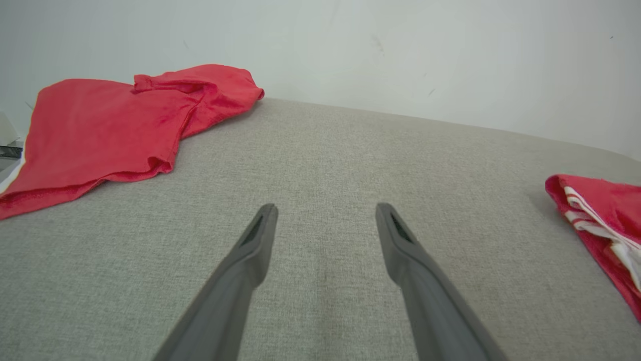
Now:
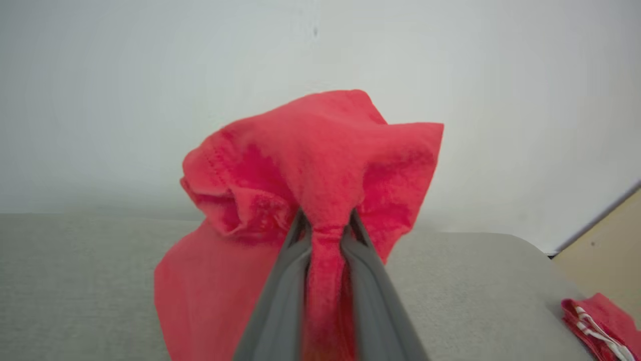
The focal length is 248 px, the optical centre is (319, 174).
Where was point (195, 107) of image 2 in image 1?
[276, 27]
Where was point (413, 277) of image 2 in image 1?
[460, 127]
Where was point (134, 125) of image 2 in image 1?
[235, 48]
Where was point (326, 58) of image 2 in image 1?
out of view
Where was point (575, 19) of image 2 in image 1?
out of view
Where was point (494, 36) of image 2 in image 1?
out of view
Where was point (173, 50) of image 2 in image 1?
out of view
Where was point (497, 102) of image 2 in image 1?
out of view
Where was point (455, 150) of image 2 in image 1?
[506, 53]
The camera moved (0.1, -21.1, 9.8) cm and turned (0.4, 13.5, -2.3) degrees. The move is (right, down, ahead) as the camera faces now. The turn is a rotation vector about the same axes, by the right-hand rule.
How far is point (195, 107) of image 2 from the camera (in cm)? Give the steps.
In image 1: (276, 27)
Lens distortion: small
Corrected for the turn = (276, 27) rotated by (-0.4, -13.5, 2.3) degrees = (219, 16)
Disparity in y = 16 - 107 = -91 px
Pixels from centre = 16 - 174 = -158 px
Depth = (focal length * move down - pixels from centre * move ahead) / disparity = (248 * (-21.1) - (-158) * 9.8) / (-91) = (-5232.8 - (-1548.4)) / (-91) = -3684.4 / (-91) = 40.5 cm
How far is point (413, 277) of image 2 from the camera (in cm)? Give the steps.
In image 1: (460, 127)
Lens distortion: small
Corrected for the turn = (460, 127) rotated by (-0.4, -13.5, 2.3) degrees = (392, 137)
Disparity in y = 137 - 277 = -140 px
Pixels from centre = 137 - 174 = -37 px
Depth = (focal length * move down - pixels from centre * move ahead) / disparity = (248 * (-21.1) - (-37) * 9.8) / (-140) = (-5232.8 - (-362.6)) / (-140) = -4870.2 / (-140) = 34.8 cm
